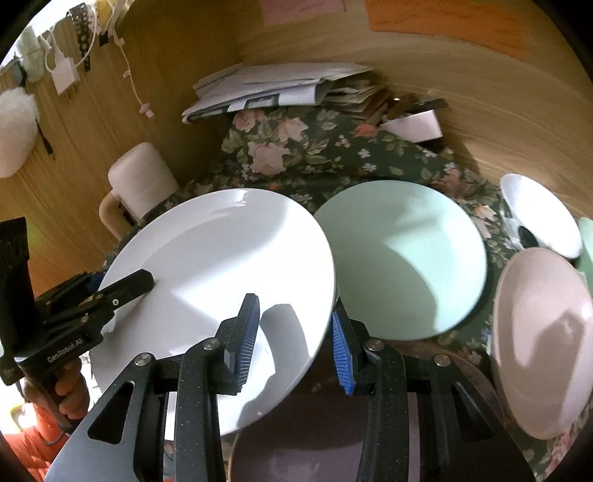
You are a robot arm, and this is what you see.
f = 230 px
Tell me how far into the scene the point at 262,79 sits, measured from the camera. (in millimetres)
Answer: Roughly 238 mm from the viewpoint.
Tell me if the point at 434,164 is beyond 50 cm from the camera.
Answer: no
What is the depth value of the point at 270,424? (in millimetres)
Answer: 131 mm from the camera.
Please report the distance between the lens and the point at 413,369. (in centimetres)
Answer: About 6.5 cm.
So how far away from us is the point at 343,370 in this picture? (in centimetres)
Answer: About 7.8 cm from the camera.
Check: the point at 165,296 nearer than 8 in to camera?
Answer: yes
